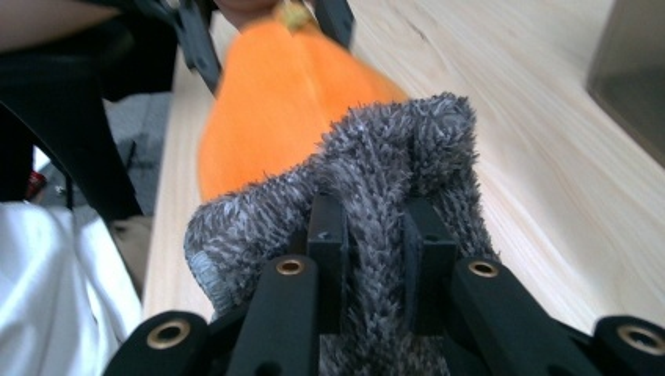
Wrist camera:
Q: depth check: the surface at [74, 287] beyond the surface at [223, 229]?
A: yep
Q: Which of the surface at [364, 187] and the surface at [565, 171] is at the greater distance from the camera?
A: the surface at [565, 171]
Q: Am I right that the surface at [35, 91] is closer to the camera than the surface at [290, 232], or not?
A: nope
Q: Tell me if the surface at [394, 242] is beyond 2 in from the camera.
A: yep
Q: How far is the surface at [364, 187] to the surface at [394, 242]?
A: 0.6 in
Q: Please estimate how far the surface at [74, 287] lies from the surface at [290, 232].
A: 10.4 in
